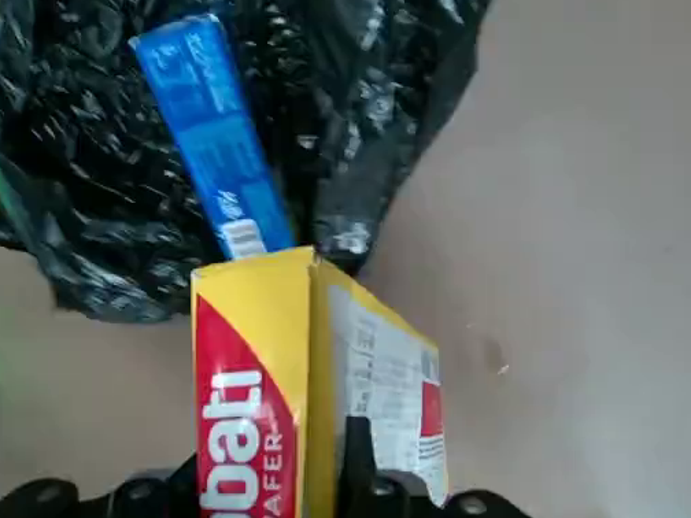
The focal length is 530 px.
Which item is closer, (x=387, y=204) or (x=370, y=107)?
(x=370, y=107)

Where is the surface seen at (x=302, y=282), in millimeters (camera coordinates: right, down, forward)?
(-9, 5, 113)

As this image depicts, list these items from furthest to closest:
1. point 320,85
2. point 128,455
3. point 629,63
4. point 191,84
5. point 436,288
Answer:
point 128,455 > point 436,288 > point 629,63 > point 191,84 > point 320,85

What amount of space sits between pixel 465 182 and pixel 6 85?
0.351 m

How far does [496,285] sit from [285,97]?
269 mm

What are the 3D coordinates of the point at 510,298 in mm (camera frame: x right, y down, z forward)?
(162, 39, 530)

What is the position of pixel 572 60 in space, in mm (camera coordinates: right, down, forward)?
(168, -147, 403)

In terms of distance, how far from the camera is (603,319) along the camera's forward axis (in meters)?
0.554

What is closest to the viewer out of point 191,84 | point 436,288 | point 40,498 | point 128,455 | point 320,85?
point 40,498

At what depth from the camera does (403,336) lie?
201 mm

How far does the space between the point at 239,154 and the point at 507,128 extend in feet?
0.705

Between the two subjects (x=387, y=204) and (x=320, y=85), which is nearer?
(x=320, y=85)

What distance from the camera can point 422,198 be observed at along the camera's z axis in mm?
460

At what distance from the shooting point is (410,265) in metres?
0.500

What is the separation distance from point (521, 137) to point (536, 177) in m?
0.041

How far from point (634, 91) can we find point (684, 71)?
1.47 inches

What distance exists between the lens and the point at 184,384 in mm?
571

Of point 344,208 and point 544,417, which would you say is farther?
point 544,417

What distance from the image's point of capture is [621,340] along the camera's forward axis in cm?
57.3

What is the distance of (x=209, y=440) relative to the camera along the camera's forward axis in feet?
0.361

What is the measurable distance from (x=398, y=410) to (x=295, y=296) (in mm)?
97

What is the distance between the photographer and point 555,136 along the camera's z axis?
436 millimetres

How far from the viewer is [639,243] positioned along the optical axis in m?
0.502
